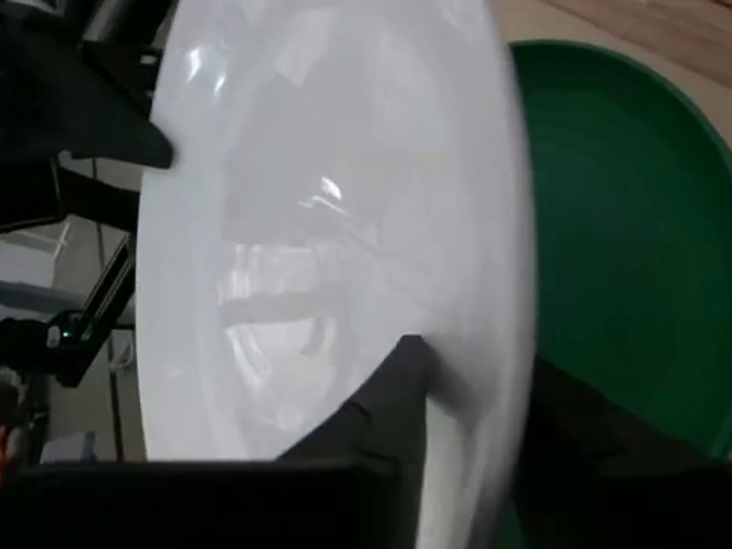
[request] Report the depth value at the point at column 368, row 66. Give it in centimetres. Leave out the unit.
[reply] 12.9
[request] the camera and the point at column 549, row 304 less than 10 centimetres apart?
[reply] no
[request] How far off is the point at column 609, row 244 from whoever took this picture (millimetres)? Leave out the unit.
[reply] 214
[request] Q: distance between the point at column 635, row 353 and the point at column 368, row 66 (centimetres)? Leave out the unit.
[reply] 15.6
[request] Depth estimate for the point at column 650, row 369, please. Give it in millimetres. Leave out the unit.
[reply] 188
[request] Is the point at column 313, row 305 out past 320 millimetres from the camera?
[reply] no
